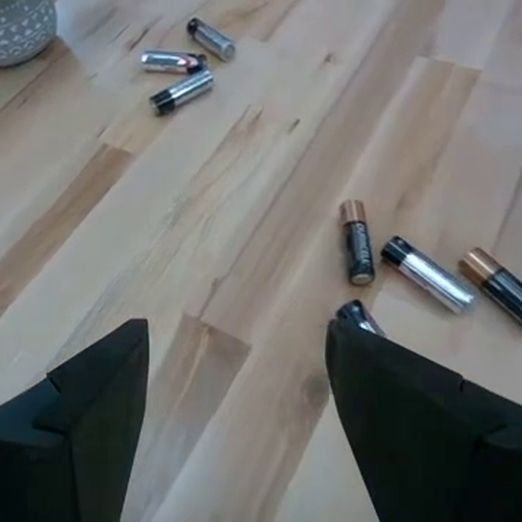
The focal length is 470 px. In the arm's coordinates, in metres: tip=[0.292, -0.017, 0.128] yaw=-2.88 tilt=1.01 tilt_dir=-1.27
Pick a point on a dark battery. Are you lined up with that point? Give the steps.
Dark battery: pixel (506, 290)
Going straight down, the gripper lands at: (235, 483)
Offset right in the image: about 0.139 m
Offset up in the image: about 0.082 m
Image right, in the arm's axes = (cos(yaw), sin(yaw)) = (cos(-2.88), sin(-2.88)) = (-0.966, -0.259)
Image up, in the arm's axes = (-sin(yaw), cos(yaw)) = (0.259, -0.966)
Move = offset right * image right + offset up * image up = 0.139 * (-0.966, -0.259) + 0.082 * (0.259, -0.966) = (-0.113, -0.115) m
New position = tip + move = (0.292, -0.017) + (-0.113, -0.115) = (0.179, -0.132) m
Length of the move = sqrt((-0.113)^2 + (-0.115)^2) = 0.161 m
Lined up (within 0.02 m)? 0.161 >= 0.02, so no
